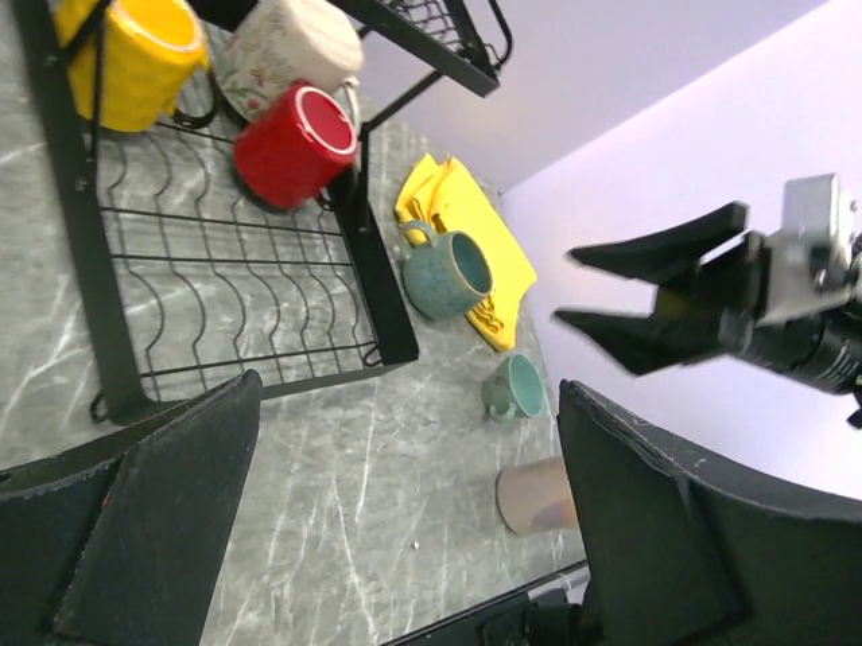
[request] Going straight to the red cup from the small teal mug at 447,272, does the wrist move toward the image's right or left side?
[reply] Left
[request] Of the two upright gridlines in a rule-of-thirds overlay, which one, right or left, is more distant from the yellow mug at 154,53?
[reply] Right
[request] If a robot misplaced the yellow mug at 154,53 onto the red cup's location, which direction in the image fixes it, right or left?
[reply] Left
